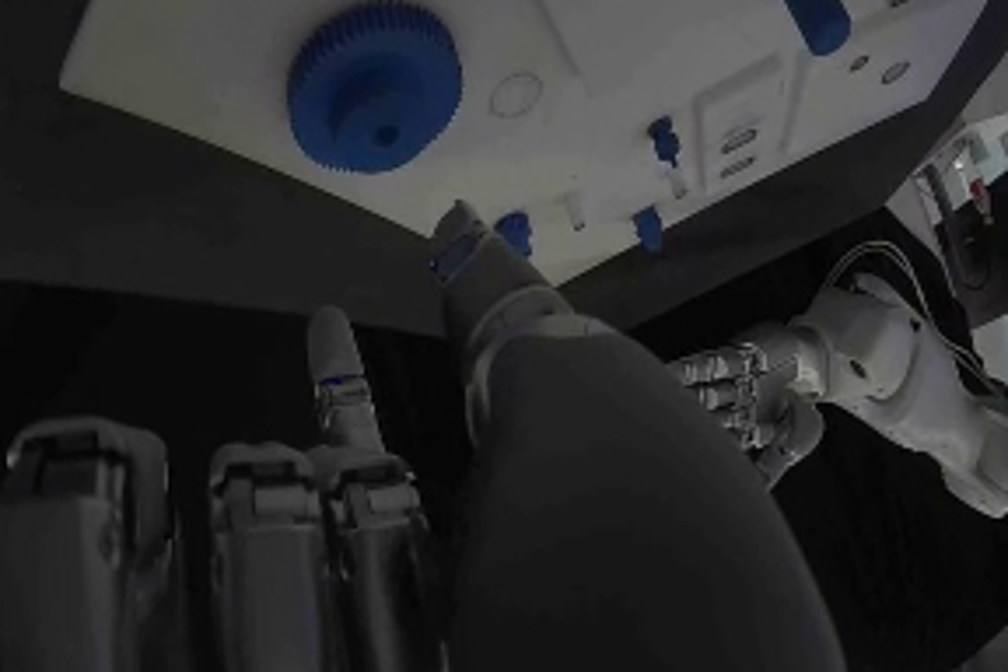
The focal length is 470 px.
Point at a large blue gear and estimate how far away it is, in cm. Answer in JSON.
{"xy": [383, 82], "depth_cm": 13.3}
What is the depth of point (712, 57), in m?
0.184
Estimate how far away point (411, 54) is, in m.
0.133
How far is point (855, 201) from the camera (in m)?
0.459
